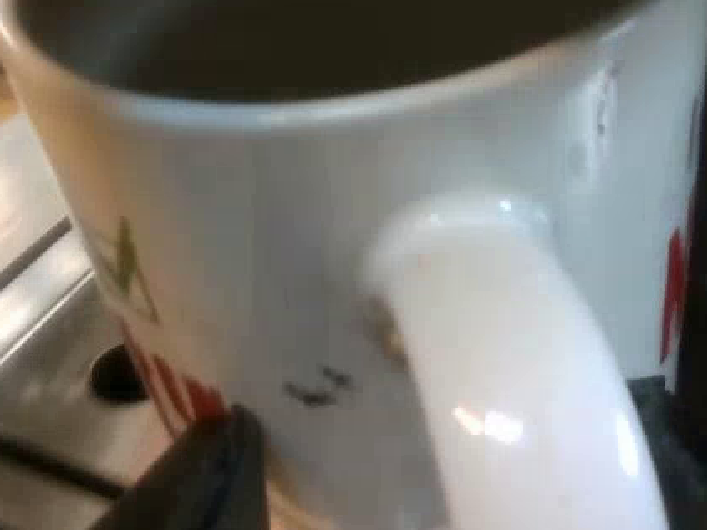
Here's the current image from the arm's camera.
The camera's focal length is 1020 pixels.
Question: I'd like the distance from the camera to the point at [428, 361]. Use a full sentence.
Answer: The depth of the point at [428, 361] is 3.8 in.

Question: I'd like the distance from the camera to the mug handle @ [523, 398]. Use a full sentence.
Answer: The depth of the mug handle @ [523, 398] is 3.7 in.

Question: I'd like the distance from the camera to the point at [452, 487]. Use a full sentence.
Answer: The depth of the point at [452, 487] is 3.6 in.

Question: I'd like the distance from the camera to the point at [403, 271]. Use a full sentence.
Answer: The depth of the point at [403, 271] is 4.1 in.

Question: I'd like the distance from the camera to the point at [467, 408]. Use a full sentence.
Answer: The depth of the point at [467, 408] is 3.6 in.

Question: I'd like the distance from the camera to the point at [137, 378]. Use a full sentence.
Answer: The depth of the point at [137, 378] is 8.2 in.

